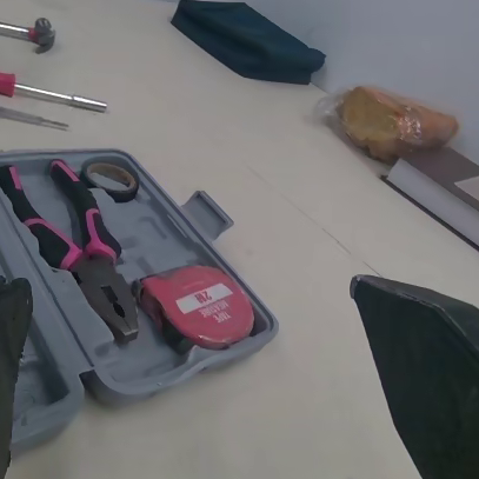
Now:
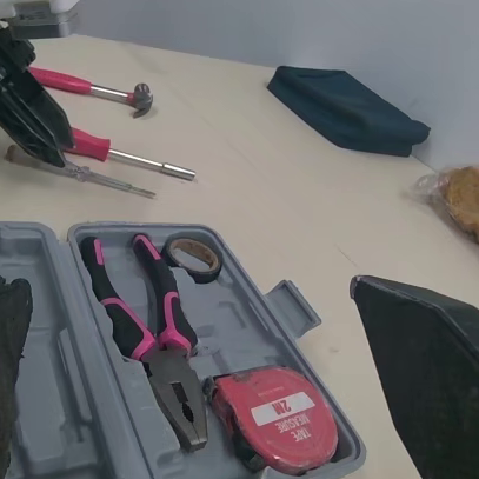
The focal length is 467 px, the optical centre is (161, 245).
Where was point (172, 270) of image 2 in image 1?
[91, 190]
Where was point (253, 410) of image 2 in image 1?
[178, 301]
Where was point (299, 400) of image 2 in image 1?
[218, 290]
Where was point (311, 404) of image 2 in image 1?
[229, 292]
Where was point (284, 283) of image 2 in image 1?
[198, 193]
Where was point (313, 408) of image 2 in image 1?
[231, 296]
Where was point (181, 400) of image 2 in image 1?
[112, 300]
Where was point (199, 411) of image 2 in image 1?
[129, 308]
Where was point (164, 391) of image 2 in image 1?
[94, 294]
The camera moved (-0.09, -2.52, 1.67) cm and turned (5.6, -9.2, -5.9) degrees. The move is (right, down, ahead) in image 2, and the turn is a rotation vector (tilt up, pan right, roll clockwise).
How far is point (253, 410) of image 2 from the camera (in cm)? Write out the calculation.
Match in image 1: (178, 301)
Lens distortion: small
Corrected for the turn = (178, 301) rotated by (-5.6, 9.2, 5.9) degrees = (247, 355)
Disparity in y = 355 - 410 = -55 px
Pixels from centre = 355 - 245 = 110 px
Depth = (focal length × move down - pixels from centre × move ahead) / disparity = (467 × (-2.52) - 110 × 1.67) / (-55) = (-1176.84 - 183.7) / (-55) = -1360.54 / (-55) = 24.7 cm
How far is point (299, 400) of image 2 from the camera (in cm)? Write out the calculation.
Match in image 1: (218, 290)
Lens distortion: small
Corrected for the turn = (218, 290) rotated by (-5.6, 9.2, 5.9) degrees = (290, 349)
Disparity in y = 349 - 400 = -51 px
Pixels from centre = 349 - 245 = 104 px
Depth = (focal length × move down - pixels from centre × move ahead) / disparity = (467 × (-2.52) - 104 × 1.67) / (-51) = (-1176.84 - 173.68) / (-51) = -1350.52 / (-51) = 26.5 cm
